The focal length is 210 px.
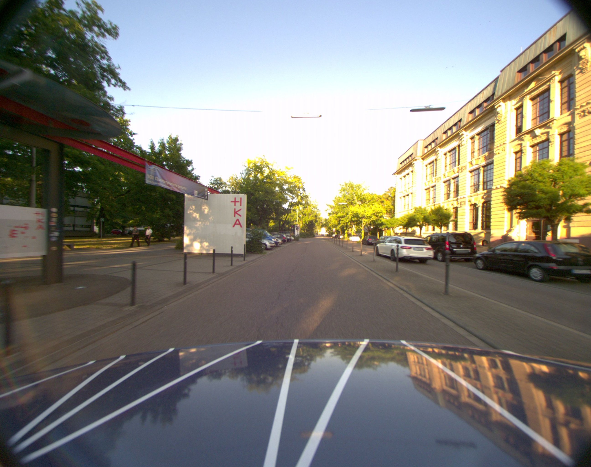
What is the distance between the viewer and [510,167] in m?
21.8

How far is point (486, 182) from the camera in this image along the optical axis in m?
28.1

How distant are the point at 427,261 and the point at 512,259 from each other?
9.29 feet

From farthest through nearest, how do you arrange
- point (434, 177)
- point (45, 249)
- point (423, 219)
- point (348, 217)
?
1. point (348, 217)
2. point (434, 177)
3. point (423, 219)
4. point (45, 249)

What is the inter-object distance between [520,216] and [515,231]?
29.6 feet

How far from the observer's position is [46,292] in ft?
17.6

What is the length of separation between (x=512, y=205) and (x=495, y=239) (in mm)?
11862

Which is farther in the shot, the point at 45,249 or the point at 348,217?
the point at 348,217

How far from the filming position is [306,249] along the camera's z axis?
19.8 metres

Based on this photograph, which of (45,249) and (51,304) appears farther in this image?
(45,249)

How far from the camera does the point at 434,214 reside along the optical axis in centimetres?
2521

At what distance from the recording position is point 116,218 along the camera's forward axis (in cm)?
3220

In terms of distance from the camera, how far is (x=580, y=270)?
6.59 metres

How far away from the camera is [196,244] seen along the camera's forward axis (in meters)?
13.3

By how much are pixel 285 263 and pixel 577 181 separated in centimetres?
1723

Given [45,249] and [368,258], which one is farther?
[368,258]

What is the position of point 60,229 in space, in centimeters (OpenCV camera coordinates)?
(-645, -17, 566)

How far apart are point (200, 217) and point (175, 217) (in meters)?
12.8

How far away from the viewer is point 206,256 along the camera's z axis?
43.5 feet

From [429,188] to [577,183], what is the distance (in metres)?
30.0

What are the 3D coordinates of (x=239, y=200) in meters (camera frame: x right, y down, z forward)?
(-3.56, -2.22, 13.06)

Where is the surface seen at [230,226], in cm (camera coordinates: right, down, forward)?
(-417, -61, 1314)

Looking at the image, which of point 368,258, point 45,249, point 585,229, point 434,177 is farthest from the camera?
point 434,177
